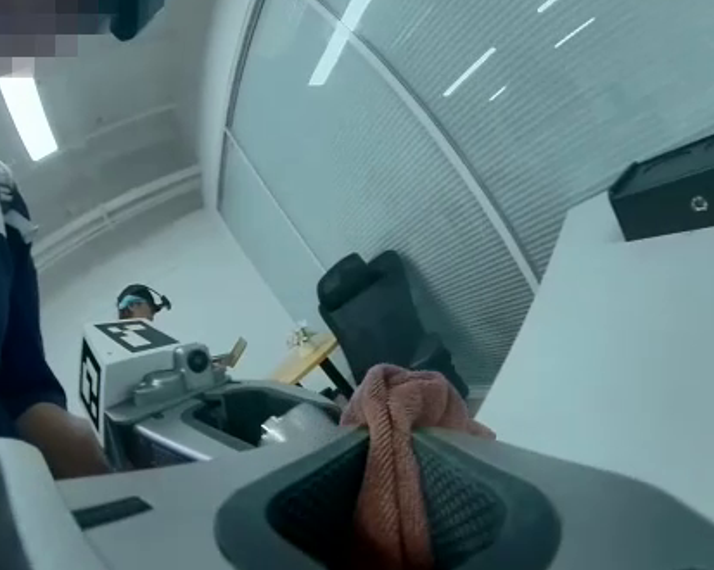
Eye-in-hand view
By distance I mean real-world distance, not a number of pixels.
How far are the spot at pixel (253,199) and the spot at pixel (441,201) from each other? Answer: 152.3cm.
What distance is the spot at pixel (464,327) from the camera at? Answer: 114.0cm.
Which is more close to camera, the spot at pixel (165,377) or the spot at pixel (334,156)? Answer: The spot at pixel (165,377).
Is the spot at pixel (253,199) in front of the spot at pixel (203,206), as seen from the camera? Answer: Yes.
